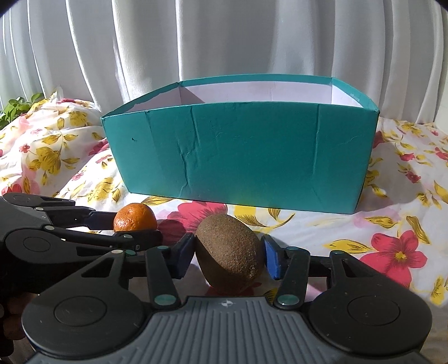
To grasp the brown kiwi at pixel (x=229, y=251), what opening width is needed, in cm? approx. 3.9 centimeters
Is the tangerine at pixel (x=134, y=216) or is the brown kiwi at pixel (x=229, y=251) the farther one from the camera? the tangerine
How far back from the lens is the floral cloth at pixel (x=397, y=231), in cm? approx. 15.5 centimeters
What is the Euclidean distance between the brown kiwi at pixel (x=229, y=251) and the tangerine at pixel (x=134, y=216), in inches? approx. 4.1 inches
